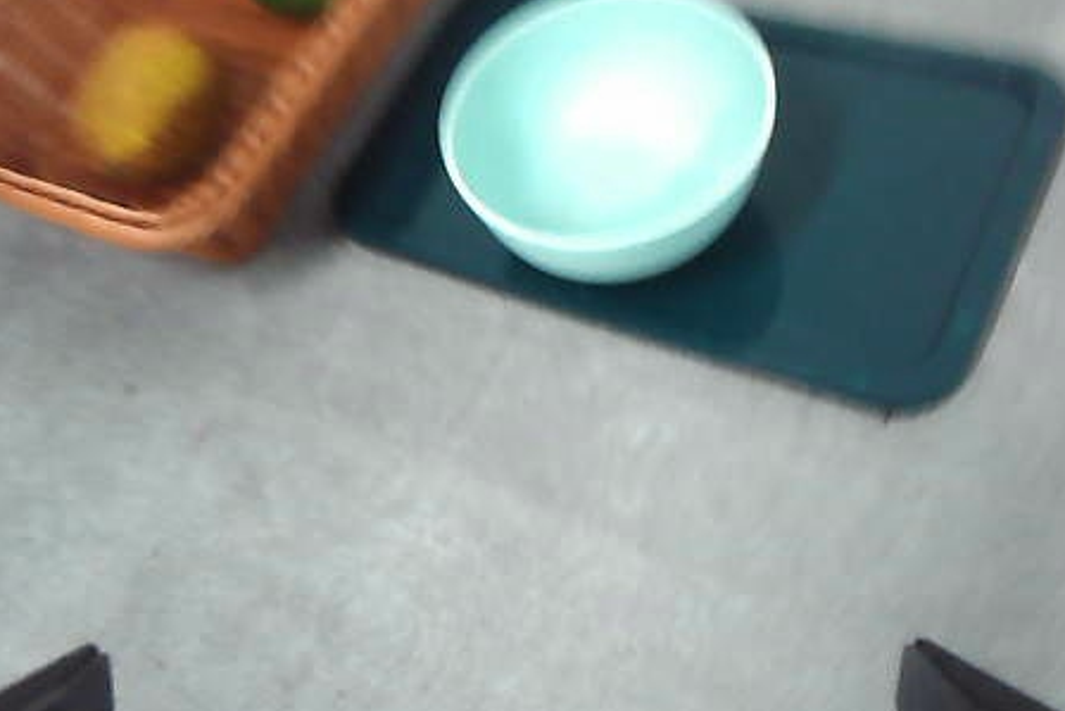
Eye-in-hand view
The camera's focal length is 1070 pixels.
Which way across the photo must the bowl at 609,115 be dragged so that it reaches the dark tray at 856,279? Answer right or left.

right

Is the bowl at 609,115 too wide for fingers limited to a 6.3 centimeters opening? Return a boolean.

True

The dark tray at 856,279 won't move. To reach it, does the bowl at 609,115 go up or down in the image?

down

